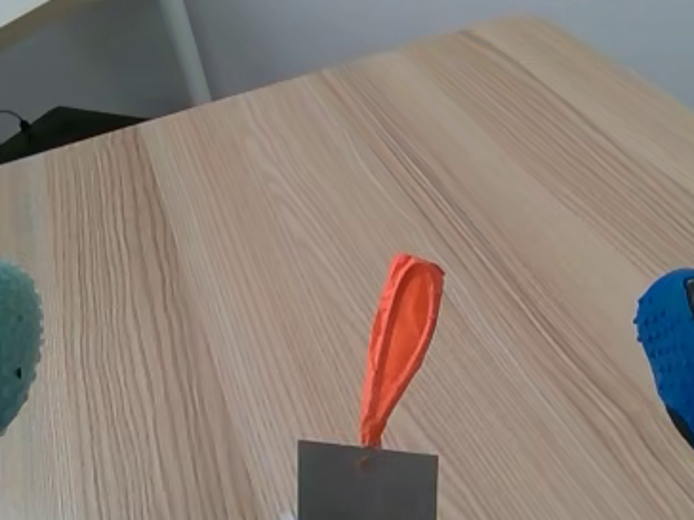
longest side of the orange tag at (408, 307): 5.6 cm
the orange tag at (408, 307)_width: 1.7 cm
